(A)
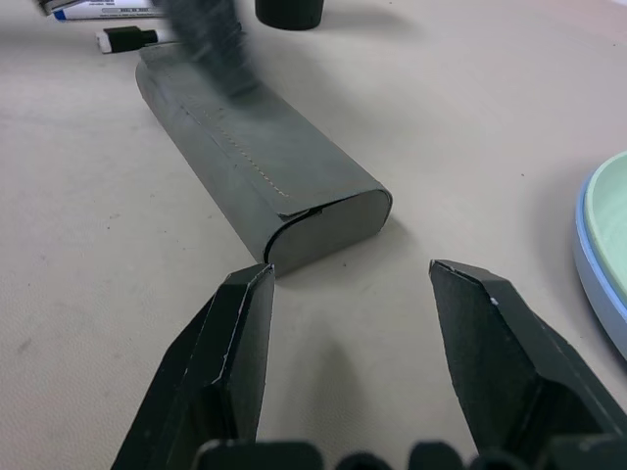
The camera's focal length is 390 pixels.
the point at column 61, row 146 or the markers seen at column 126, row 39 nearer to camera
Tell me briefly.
Looks like the point at column 61, row 146.
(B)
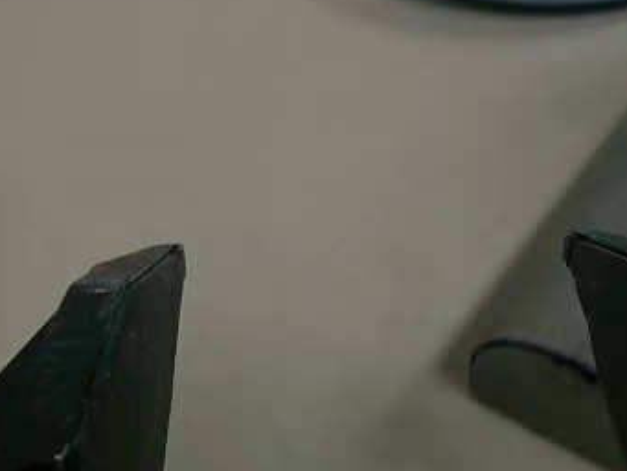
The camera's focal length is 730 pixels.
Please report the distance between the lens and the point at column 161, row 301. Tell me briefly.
The depth is 90 millimetres.
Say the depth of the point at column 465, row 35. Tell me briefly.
The camera is 323 millimetres from the point at column 465, row 35.
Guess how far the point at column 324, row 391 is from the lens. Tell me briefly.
Estimated at 189 millimetres.
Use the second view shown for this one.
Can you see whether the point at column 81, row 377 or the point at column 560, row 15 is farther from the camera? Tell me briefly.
The more distant is the point at column 560, row 15.
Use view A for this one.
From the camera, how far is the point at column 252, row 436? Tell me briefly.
Estimated at 76 millimetres.
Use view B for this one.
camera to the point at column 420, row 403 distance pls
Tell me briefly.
Approximately 183 millimetres.
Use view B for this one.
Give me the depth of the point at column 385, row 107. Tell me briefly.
Estimated at 285 millimetres.
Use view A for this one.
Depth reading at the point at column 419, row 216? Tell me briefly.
166 millimetres from the camera.
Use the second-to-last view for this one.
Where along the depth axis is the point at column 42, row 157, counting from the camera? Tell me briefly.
It's 164 millimetres away.
